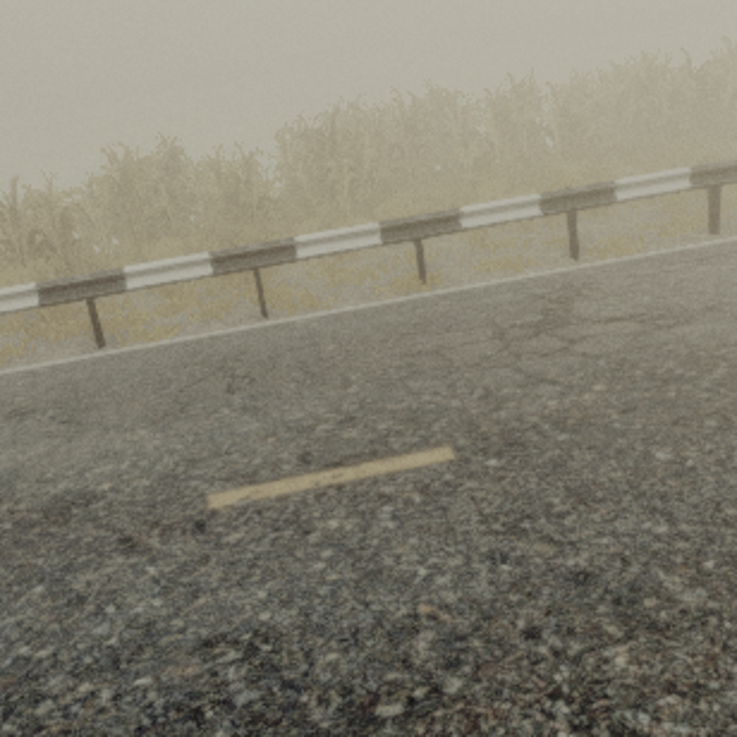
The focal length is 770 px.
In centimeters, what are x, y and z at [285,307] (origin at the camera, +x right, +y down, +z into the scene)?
(-106, -82, 969)

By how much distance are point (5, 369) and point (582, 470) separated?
6.51 m

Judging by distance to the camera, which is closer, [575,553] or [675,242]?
[575,553]

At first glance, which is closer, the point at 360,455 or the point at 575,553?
the point at 575,553

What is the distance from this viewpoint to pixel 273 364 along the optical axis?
7659 mm

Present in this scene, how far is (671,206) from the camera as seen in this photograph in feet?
36.3

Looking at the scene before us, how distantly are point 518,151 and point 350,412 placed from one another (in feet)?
35.1

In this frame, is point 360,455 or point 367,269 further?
point 367,269

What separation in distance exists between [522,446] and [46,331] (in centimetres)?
694

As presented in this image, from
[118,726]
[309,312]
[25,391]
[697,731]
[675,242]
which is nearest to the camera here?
[697,731]

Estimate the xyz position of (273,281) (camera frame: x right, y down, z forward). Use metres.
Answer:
(-1.36, -1.29, 10.87)

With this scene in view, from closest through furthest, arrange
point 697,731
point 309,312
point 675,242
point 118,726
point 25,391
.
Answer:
point 697,731, point 118,726, point 25,391, point 309,312, point 675,242

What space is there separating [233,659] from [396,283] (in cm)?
606

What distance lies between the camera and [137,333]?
30.3 ft

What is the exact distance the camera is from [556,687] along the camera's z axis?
3925mm

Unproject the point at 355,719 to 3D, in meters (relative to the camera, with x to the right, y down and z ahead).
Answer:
(-0.07, 1.59, 3.91)

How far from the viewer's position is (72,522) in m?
5.56

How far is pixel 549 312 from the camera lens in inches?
313

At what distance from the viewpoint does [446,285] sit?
9684 mm

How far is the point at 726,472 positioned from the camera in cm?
515

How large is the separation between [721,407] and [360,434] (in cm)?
268
